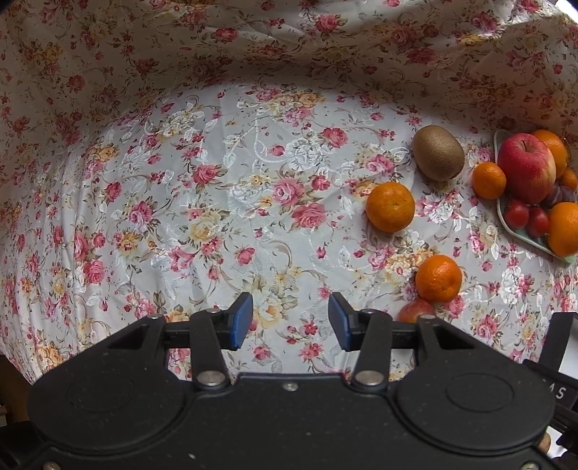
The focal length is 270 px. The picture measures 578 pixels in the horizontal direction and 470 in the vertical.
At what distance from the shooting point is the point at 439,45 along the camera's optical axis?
7.64 inches

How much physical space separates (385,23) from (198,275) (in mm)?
298

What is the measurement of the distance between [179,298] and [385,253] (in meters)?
0.19

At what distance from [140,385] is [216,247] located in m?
0.19

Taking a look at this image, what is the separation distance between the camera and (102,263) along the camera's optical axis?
9.02 inches

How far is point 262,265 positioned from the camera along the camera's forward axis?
0.23 m

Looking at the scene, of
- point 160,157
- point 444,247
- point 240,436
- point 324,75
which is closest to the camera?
point 240,436

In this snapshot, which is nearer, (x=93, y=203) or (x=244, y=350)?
(x=244, y=350)

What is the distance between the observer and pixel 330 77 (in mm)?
283

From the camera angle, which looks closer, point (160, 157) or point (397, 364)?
point (397, 364)

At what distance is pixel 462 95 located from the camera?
9.59 inches

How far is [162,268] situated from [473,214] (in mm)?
316

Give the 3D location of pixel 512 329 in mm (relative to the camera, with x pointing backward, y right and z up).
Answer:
(-208, 244, -104)

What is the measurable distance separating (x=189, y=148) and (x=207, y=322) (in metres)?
0.22

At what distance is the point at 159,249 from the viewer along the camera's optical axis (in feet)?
0.76

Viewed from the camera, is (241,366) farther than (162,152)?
No

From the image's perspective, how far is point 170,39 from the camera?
0.730 ft

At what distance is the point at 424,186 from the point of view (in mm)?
247

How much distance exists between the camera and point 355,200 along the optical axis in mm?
243

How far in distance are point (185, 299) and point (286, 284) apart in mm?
91

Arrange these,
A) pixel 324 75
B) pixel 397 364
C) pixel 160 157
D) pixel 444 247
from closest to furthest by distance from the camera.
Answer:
pixel 397 364 → pixel 444 247 → pixel 160 157 → pixel 324 75

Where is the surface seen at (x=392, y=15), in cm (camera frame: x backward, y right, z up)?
(-17.9, 9.6, 21.0)

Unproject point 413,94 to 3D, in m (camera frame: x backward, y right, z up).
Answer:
(-0.273, 0.150, 0.173)
